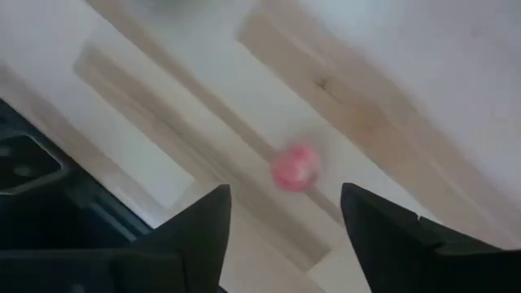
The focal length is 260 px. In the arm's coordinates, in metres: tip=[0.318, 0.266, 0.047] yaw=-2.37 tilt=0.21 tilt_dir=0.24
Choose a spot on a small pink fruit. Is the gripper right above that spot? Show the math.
Small pink fruit: pixel (295, 166)
Going straight down, the gripper lands at: (294, 155)
Offset right in the picture ≈ 0.001 m
Offset up in the picture ≈ -0.006 m
Picture right, in the arm's axes = (cos(yaw), sin(yaw)) = (cos(-2.37), sin(-2.37)) = (-0.717, -0.697)
Picture up, in the arm's axes = (-sin(yaw), cos(yaw)) = (0.697, -0.717)
Move = offset right * picture right + offset up * picture up = 0.001 * (-0.717, -0.697) + (-0.006) * (0.697, -0.717) = (-0.005, 0.004) m
New position = tip + move = (0.318, 0.266) + (-0.005, 0.004) = (0.313, 0.270) m
Length of the move = sqrt((-0.005)^2 + 0.004^2) = 0.006 m
Lined up (within 0.02 m)? 0.006 < 0.02, so yes
